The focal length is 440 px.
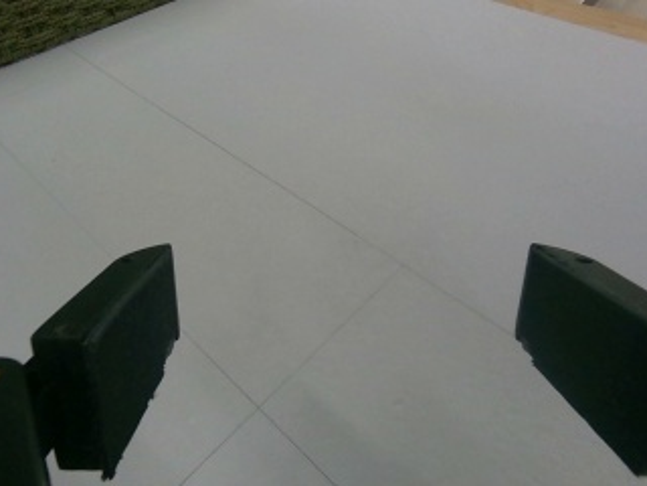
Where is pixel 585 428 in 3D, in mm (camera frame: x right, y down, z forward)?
(96, 68, 163)

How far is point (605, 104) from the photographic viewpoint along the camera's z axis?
0.295m

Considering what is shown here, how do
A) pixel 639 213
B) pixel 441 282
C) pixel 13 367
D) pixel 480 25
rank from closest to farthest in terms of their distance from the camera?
pixel 13 367, pixel 441 282, pixel 639 213, pixel 480 25

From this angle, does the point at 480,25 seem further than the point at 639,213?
Yes

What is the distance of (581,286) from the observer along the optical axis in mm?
81

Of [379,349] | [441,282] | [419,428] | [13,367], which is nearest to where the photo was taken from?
[13,367]

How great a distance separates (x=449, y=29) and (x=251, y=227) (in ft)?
0.853

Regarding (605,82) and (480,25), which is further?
(480,25)

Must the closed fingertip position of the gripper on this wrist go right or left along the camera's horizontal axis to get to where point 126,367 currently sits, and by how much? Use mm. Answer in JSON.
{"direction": "left", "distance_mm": 37}

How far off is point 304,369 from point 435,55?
26.9cm

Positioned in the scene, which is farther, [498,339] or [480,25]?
[480,25]

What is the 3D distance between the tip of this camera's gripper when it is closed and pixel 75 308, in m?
0.062

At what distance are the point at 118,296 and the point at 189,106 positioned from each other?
25.5 centimetres

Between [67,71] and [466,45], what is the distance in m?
0.311

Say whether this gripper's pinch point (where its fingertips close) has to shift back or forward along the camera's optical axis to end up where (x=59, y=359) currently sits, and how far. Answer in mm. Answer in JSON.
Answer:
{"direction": "back", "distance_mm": 50}

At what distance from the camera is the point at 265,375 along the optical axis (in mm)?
177

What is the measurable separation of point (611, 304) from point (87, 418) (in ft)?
0.280

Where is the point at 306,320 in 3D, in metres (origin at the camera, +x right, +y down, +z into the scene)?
(-0.008, 0.034, 0.192)

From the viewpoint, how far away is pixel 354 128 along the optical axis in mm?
281

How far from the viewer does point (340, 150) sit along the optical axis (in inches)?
10.51

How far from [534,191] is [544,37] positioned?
186 millimetres

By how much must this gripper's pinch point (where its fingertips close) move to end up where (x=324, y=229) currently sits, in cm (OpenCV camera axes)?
(-0.4, -1.3, 11.3)

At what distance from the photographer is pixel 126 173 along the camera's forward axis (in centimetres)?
25.5

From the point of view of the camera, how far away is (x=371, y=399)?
0.171 metres

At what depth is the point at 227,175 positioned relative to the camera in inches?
9.98

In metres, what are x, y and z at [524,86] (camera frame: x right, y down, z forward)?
(0.140, -0.109, 0.309)

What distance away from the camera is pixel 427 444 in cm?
16.0
